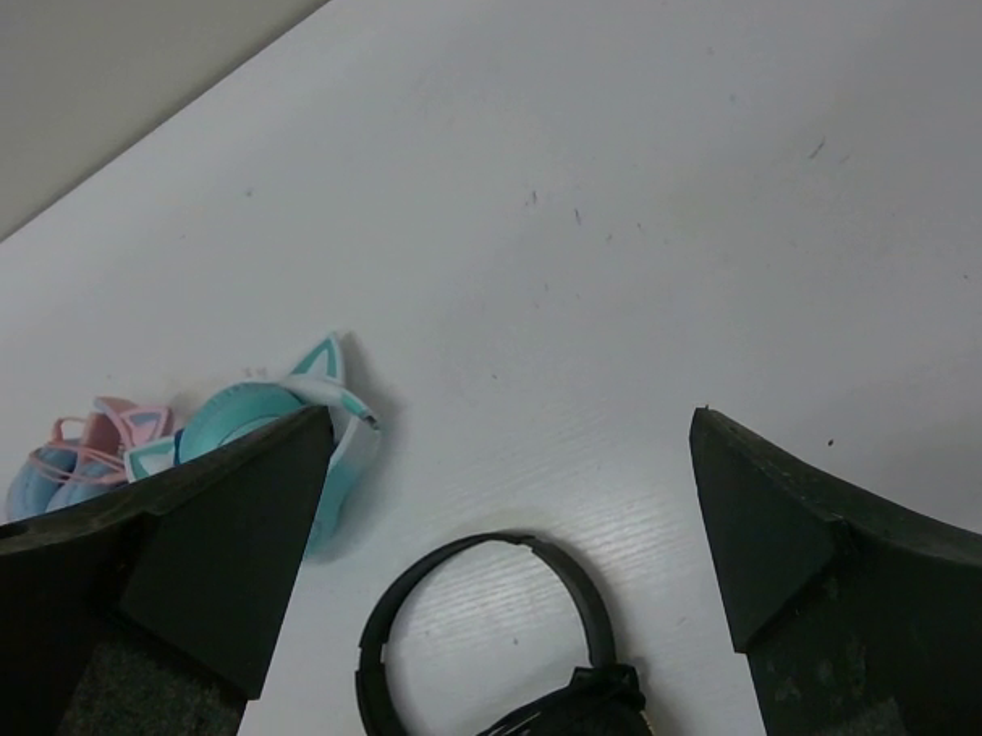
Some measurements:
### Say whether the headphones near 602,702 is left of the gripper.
no

